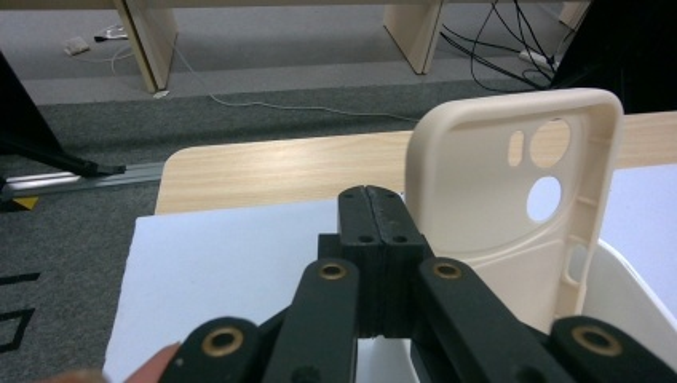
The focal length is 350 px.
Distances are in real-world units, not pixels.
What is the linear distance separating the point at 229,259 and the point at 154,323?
5.7cm

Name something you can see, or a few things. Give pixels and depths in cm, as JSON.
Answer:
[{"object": "phone case", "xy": [511, 198], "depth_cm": 12.4}]

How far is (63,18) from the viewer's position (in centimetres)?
171.9

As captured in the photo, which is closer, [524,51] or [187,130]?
[187,130]

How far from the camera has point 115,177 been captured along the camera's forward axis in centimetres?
114.8

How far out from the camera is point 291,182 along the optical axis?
11.79 inches

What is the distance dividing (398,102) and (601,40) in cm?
67.1

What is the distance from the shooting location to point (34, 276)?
3.013 ft

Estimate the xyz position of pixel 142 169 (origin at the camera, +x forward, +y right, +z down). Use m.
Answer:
(1.115, -0.632, -0.070)

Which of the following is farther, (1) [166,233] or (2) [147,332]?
(1) [166,233]

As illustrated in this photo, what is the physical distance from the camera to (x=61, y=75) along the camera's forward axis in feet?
4.694

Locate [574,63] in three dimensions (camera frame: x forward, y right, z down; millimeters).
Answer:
(1136, 778, -425)

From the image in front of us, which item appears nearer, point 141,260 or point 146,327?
point 146,327

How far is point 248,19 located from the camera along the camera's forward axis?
1795 millimetres

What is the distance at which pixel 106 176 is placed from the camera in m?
1.146

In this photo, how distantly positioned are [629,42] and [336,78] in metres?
0.990

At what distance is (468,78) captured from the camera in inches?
60.45

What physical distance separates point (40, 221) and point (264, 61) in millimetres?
1013
